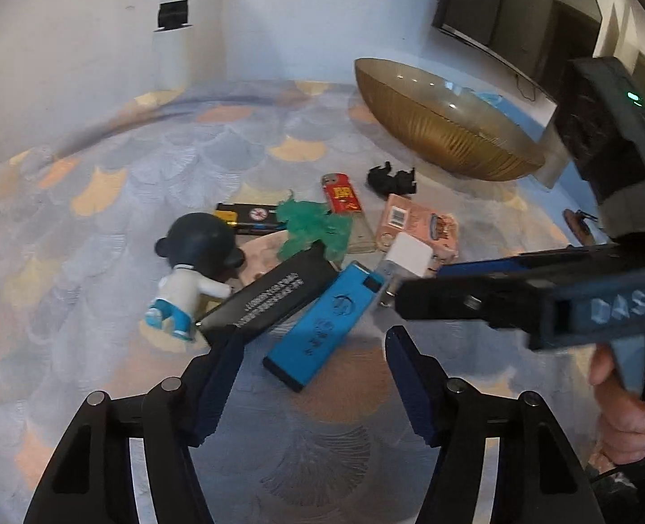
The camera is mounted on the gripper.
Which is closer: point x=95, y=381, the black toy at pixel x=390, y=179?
point x=95, y=381

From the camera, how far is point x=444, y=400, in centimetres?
Approximately 7 centimetres.

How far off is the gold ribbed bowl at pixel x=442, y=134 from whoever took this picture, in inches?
I'd say 8 inches.

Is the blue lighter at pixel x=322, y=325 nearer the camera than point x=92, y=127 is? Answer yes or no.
yes

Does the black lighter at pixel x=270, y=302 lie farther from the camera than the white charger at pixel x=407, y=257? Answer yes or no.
no

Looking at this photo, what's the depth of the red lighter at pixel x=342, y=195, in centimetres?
About 20 centimetres.

